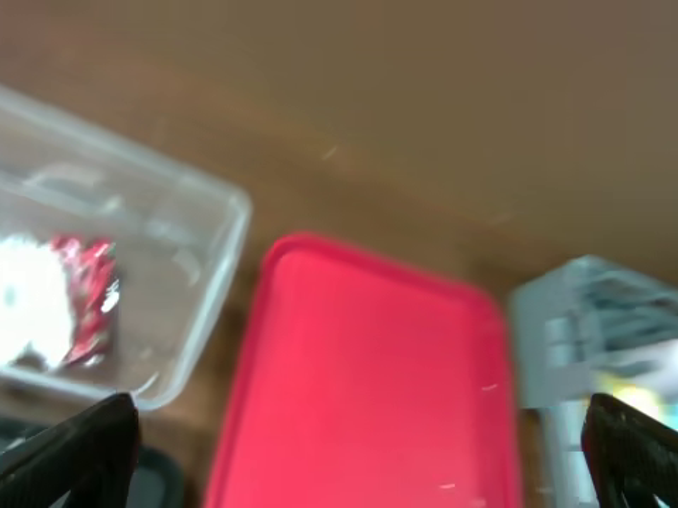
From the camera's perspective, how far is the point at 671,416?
1.644 ft

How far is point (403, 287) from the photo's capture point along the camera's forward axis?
53.2 cm

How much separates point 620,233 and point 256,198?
534mm

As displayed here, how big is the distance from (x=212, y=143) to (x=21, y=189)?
191 mm

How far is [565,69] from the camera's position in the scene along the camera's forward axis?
0.47 meters

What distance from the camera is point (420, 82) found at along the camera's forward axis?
1.682 ft

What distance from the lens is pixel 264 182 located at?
0.53 m

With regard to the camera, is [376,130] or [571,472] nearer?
[571,472]

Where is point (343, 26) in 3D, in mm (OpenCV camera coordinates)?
(6, -237, 474)

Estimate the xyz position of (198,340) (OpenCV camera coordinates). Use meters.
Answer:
(-0.100, 0.062, 0.335)

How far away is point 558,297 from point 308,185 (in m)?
0.33

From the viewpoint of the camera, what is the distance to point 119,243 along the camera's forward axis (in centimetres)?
43.3

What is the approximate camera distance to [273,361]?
1.412ft

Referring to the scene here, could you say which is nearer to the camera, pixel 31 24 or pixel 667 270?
pixel 31 24

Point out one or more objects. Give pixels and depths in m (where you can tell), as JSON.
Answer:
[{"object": "clear bin", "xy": [195, 268]}, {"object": "red wrapper", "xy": [86, 288], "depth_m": 0.379}]

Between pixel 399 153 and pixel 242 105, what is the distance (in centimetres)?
20.7

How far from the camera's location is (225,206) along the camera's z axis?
40.2 centimetres
